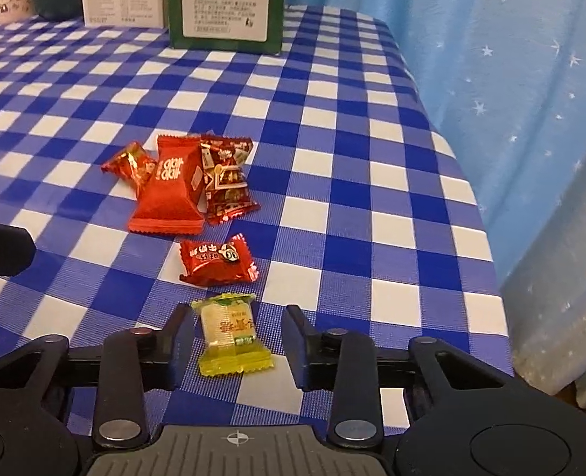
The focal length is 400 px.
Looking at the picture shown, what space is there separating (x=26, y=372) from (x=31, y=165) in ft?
0.800

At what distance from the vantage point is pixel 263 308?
20.1 cm

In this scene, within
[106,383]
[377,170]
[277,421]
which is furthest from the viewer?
[377,170]

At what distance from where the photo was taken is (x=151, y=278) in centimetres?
20.3

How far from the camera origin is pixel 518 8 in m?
0.519

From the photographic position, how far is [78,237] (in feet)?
0.703

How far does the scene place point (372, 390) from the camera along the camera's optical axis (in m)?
0.072

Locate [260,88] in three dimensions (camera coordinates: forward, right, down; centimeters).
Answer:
(35.1, -2.8, -13.6)

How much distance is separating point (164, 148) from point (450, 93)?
0.628m

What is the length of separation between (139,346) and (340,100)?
313mm

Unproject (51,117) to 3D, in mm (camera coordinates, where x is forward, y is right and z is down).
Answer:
(296, -209, -106)

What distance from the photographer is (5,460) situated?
1.60 inches

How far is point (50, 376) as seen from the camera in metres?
0.065

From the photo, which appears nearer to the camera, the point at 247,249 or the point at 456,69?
the point at 247,249

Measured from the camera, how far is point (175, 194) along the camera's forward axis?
0.218 m

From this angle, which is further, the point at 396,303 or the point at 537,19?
the point at 537,19

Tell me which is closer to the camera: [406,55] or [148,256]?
[148,256]

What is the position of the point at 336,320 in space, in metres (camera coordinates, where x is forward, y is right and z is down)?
(0.201, 0.023, 0.042)

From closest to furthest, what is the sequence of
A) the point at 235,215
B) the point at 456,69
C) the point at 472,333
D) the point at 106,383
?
the point at 106,383 < the point at 472,333 < the point at 235,215 < the point at 456,69

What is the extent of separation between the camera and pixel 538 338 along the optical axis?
911mm

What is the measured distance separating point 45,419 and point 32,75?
434 millimetres

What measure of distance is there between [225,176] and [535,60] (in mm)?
636

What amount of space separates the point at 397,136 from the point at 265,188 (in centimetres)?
13.1
